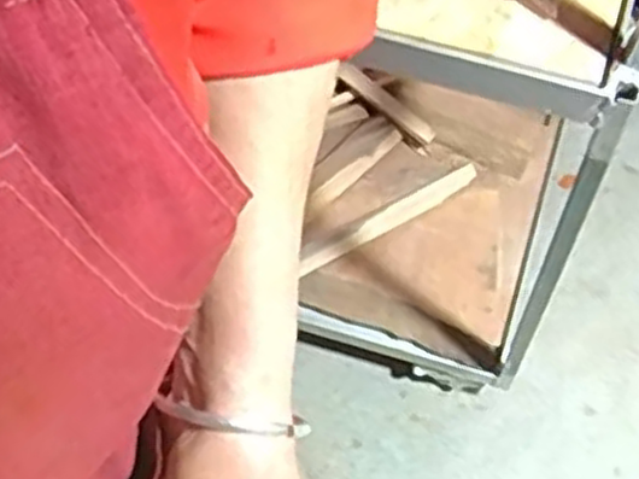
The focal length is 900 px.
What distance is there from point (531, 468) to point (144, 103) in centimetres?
117.7

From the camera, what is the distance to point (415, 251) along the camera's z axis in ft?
4.145

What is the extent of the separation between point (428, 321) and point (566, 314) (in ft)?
0.914

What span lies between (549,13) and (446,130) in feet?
2.362

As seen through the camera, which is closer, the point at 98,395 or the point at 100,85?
the point at 100,85

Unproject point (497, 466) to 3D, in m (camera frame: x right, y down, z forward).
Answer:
(0.261, 0.333, 1.276)

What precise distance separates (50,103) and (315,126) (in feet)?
0.710

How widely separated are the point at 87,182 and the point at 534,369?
1221 mm

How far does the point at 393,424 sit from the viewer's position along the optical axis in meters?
1.332

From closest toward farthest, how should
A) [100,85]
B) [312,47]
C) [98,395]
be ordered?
1. [100,85]
2. [98,395]
3. [312,47]

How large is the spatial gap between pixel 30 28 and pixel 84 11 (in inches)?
0.44

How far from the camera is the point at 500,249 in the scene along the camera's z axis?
1.273 m

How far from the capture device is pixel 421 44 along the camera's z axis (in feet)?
2.173

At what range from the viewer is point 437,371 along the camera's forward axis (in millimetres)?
1242

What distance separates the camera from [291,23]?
376 mm

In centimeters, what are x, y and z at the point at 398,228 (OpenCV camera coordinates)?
(11.4, -1.4, 127.8)

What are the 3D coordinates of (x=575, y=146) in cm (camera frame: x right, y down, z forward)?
(41.8, -15.0, 145.4)

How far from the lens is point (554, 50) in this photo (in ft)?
2.103

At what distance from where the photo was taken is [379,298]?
1253mm

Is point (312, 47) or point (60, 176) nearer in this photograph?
point (60, 176)

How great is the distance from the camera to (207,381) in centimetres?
38.8

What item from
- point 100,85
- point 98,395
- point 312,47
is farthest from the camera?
point 312,47

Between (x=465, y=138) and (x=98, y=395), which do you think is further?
(x=465, y=138)
